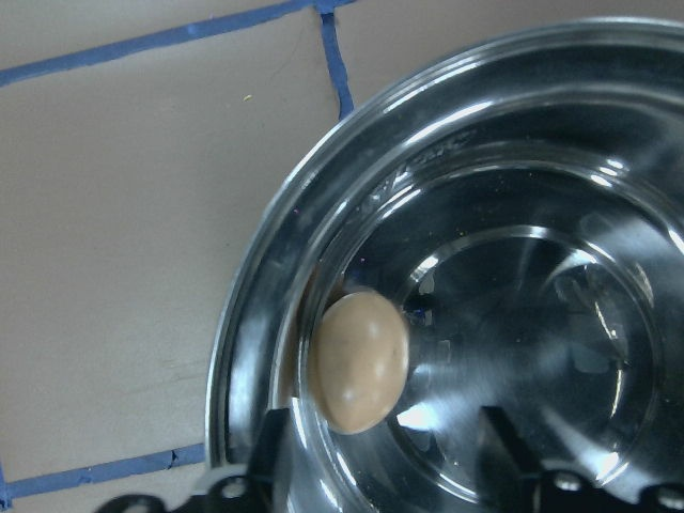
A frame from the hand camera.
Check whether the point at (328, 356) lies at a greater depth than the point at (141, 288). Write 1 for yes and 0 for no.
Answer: 0
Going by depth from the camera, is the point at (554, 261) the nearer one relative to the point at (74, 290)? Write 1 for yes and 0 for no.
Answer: 1
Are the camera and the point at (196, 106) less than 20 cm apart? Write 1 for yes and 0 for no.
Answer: 0
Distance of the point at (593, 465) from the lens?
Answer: It's roughly 25.1 cm from the lens.
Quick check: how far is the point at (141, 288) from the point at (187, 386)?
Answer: Roughly 7.1 cm in a straight line.
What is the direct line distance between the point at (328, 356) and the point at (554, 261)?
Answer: Straight line: 12.9 cm.
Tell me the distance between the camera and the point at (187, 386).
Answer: 32.0 cm from the camera.
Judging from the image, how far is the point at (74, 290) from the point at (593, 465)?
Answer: About 32.6 cm apart.
